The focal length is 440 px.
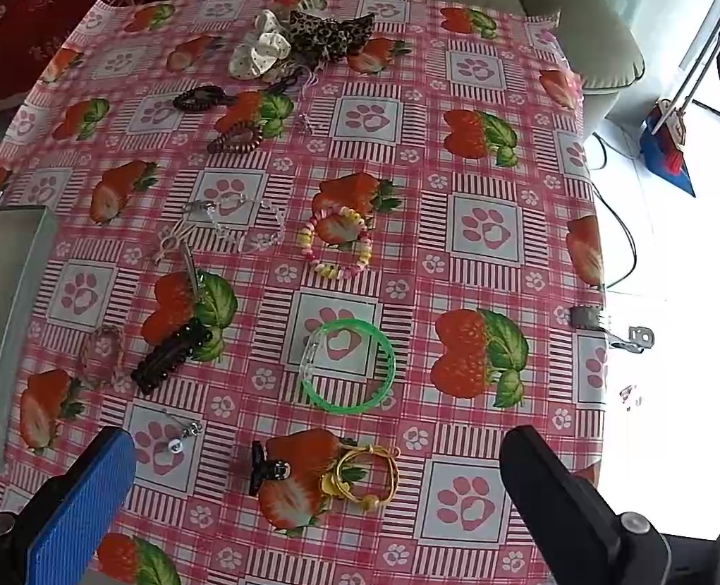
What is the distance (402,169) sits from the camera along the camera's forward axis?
0.422 metres

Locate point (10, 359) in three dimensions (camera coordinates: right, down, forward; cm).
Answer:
(-33.7, 6.3, 31.8)

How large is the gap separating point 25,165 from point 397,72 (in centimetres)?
50.2

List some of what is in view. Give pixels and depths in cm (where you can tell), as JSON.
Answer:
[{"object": "yellow bracelet", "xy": [364, 475]}, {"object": "green bangle", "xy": [348, 366]}, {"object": "small earring", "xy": [180, 438], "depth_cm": 31.9}, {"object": "black hair clip", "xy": [171, 357], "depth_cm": 33.5}, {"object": "pastel bead bracelet", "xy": [337, 244]}]

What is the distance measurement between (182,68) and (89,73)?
17.6 centimetres

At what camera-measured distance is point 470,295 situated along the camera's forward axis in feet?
1.213

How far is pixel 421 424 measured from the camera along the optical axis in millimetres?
327

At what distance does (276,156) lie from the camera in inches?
16.79

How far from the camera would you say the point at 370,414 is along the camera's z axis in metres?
0.330

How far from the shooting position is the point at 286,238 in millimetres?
387

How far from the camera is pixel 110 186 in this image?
41.5 centimetres

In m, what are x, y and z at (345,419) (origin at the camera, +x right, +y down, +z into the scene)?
(-0.011, 0.099, 0.328)

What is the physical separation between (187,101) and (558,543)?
534 mm

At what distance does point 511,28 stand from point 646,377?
0.864m

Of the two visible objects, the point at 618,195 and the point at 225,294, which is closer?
the point at 225,294

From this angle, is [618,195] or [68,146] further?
[618,195]

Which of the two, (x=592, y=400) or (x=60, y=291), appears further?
(x=60, y=291)

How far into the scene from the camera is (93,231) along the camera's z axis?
0.394 metres
